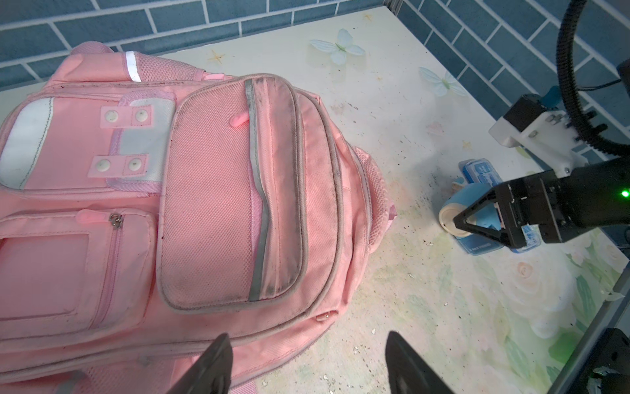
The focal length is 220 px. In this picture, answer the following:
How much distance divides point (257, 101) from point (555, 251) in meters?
0.53

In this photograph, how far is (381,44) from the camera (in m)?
0.50

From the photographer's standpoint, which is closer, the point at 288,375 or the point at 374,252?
the point at 288,375

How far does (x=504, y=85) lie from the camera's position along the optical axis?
480mm

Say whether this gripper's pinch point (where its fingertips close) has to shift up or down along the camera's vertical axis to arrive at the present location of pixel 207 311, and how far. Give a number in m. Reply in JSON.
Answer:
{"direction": "down", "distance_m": 0.029}

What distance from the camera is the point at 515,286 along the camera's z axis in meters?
0.34

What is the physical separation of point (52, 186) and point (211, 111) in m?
0.17

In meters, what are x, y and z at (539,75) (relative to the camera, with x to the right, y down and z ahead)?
(0.457, -0.256, 0.433)

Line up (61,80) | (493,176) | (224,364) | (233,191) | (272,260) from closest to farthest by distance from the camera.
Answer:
1. (224,364)
2. (272,260)
3. (233,191)
4. (61,80)
5. (493,176)

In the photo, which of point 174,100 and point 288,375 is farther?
point 174,100

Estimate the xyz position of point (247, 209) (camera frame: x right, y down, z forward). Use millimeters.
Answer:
(-61, -5, 228)

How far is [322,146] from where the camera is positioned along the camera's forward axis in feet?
0.79

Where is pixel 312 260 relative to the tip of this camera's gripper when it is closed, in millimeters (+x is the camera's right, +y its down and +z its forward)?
(7, -10, 112)

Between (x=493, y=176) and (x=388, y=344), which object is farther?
(x=493, y=176)

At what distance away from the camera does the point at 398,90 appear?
0.45 meters

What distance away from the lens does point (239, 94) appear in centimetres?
28.1

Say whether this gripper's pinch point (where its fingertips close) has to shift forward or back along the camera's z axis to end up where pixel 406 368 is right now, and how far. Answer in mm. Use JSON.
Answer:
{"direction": "back", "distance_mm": 22}

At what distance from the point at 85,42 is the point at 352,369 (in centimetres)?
54.1

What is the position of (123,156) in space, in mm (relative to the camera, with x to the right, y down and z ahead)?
(-201, -61, 243)

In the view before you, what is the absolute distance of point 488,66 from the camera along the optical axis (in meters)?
0.49

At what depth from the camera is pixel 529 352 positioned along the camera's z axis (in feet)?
0.99

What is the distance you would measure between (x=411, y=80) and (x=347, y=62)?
142 millimetres

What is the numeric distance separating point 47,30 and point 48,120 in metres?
0.19

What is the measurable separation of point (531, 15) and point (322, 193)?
550mm

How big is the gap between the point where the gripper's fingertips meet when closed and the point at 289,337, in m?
0.12

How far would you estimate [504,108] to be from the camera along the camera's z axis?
1.628 ft

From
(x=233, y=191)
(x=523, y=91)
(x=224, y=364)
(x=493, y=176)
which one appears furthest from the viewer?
(x=523, y=91)
